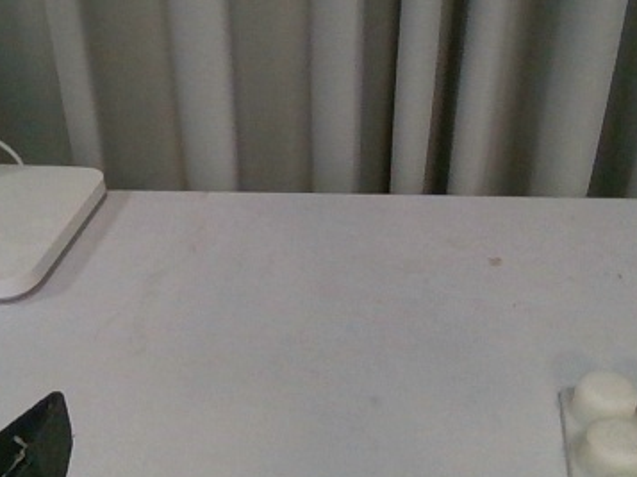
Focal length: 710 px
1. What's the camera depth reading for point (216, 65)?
52.9 cm
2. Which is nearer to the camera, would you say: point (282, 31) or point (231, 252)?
point (231, 252)
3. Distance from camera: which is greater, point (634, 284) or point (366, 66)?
point (366, 66)
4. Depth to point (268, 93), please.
56.4 cm
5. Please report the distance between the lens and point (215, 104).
54.5 cm
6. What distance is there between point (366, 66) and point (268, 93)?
8.2 cm
